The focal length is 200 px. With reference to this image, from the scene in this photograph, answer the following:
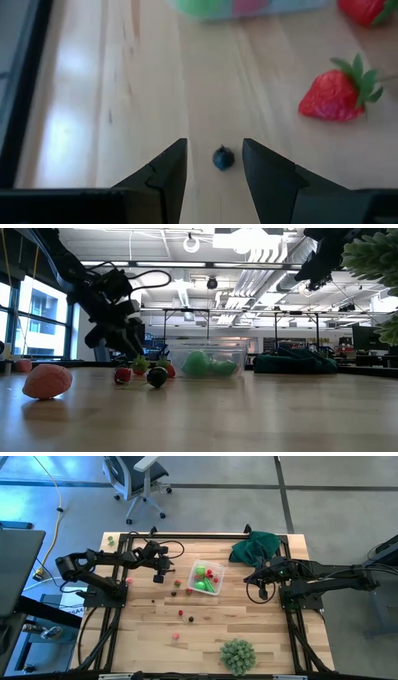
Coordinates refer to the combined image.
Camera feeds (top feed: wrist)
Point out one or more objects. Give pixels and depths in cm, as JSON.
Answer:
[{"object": "small dark berry", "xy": [223, 158], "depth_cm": 13.7}, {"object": "strawberry", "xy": [333, 99], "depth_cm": 11.4}]

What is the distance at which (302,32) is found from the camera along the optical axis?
16.0 cm

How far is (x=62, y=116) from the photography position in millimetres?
206

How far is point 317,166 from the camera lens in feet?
0.416

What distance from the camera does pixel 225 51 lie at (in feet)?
0.574

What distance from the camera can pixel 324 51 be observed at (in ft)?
0.492

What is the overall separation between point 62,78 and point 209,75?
173 millimetres

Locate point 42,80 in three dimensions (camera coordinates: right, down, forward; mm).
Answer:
(-187, -39, 235)

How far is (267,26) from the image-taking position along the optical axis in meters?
0.172

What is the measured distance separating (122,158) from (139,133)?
2.6cm

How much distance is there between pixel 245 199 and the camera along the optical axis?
133mm

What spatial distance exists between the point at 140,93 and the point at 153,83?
1.5cm

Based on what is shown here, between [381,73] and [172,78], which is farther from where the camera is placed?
[172,78]

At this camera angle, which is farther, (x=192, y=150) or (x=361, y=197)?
(x=192, y=150)

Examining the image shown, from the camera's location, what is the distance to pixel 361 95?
0.112m

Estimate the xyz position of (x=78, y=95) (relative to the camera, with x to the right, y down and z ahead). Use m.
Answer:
(-0.129, -0.020, 0.210)

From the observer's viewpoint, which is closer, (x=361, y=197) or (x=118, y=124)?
(x=361, y=197)

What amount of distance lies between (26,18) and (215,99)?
10.79 inches
